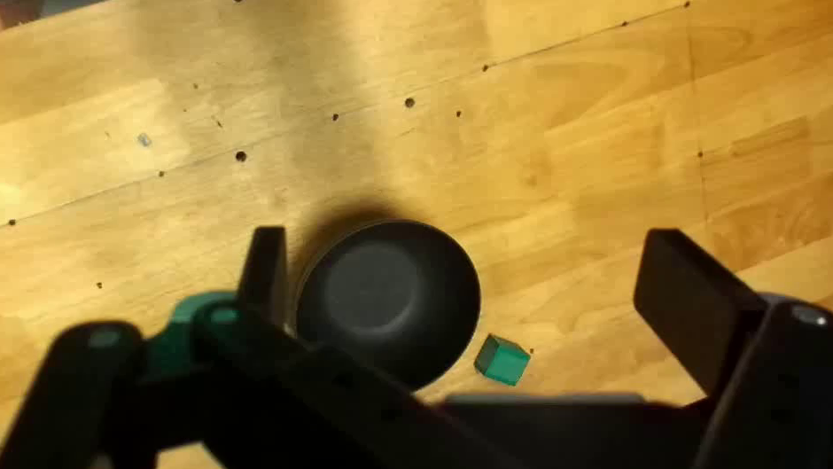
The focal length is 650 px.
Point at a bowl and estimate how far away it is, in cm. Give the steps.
Location: (390, 289)
Endpoints: (319, 258), (473, 333)
Size in pixels = sqrt((473 - 319)^2 + (333 - 258)^2) = 171 px
True size: about 16.4 cm
Distance = focal length * true size / size in pixels = 650 * 16.4 / 171 = 62.3 cm
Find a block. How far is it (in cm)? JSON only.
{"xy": [504, 361], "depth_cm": 65.2}
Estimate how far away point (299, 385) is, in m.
0.089
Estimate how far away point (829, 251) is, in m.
0.722
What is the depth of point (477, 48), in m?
0.583
